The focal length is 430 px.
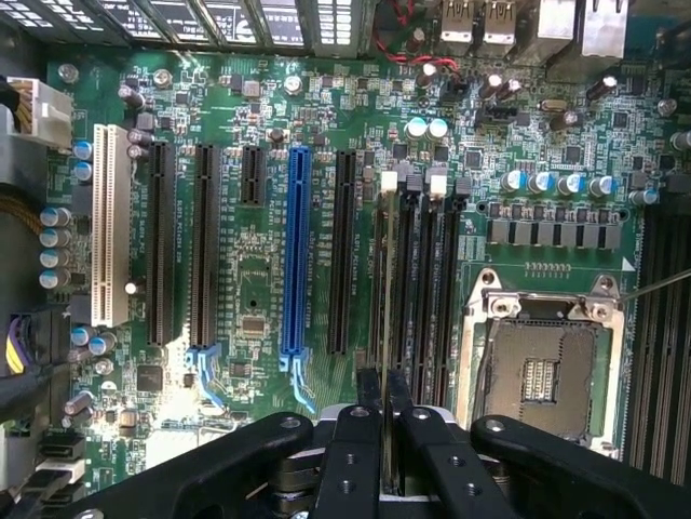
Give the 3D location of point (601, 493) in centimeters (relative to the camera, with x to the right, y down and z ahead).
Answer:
(4.9, 4.3, 7.9)

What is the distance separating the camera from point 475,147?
19.1 centimetres

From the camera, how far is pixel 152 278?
0.181 m

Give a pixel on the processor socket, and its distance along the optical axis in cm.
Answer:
(540,380), 19.8 cm

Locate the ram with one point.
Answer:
[385, 281]

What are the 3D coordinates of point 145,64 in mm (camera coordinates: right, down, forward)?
(-88, -89, 186)

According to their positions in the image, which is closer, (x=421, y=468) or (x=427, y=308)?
(x=421, y=468)

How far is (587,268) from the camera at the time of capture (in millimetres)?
196

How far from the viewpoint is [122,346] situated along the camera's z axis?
0.194 metres

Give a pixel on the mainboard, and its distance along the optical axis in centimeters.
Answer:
(247, 281), 19.3 centimeters

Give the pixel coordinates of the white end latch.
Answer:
(388, 182)

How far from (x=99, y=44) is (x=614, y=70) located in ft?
0.755

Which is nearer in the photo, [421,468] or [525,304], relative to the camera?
[421,468]

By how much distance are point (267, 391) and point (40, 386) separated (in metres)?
0.088

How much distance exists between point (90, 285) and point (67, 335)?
2.4 cm

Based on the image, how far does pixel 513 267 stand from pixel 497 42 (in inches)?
3.79

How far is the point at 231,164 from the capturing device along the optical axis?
7.48 inches

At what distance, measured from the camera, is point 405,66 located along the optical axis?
18.8 cm

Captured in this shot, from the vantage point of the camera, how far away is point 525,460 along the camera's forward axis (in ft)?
0.310

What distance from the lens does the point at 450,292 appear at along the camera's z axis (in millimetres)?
192
